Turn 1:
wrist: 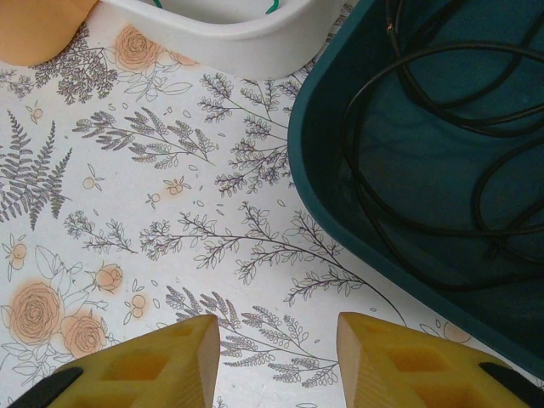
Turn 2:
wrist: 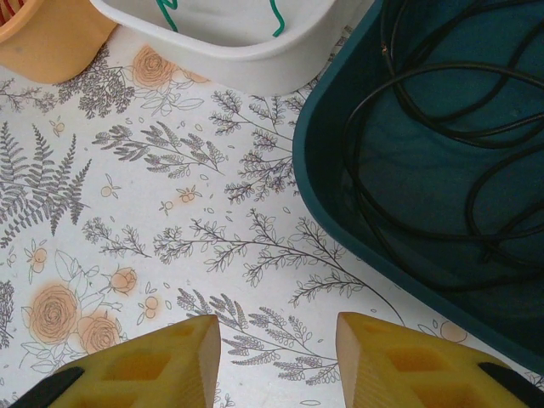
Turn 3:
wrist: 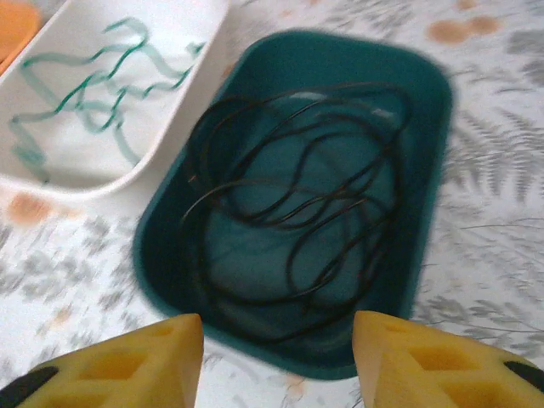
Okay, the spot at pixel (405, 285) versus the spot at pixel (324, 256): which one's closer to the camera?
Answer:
spot at pixel (405, 285)
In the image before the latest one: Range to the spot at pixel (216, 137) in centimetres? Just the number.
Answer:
22.7
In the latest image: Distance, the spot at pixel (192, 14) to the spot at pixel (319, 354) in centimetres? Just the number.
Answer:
34.0
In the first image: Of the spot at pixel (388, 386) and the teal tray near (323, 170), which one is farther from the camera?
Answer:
teal tray near (323, 170)
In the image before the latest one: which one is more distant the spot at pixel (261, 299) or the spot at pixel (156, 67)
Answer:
spot at pixel (156, 67)
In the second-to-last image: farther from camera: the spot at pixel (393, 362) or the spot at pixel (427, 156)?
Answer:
spot at pixel (427, 156)
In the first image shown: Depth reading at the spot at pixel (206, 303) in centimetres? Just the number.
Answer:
19.2
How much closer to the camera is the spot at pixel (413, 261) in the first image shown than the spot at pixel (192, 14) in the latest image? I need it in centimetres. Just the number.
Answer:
17.2
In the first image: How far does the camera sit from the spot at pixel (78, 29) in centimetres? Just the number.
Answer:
24.6
